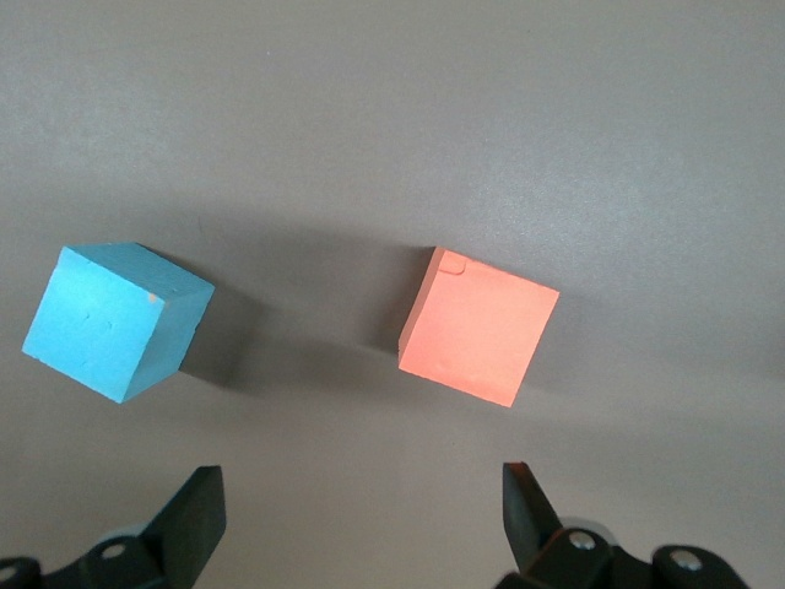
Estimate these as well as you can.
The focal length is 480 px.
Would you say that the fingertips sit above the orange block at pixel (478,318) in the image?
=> No.
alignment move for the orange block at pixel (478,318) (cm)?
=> 5.1 centimetres right and 4.2 centimetres up, then it's aligned.
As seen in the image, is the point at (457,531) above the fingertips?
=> No.
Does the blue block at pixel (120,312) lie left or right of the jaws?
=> Left, that's it.
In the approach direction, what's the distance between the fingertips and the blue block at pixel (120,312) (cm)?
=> 7.8 centimetres ahead.
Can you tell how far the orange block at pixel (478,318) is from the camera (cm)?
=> 22.6 centimetres from the camera.
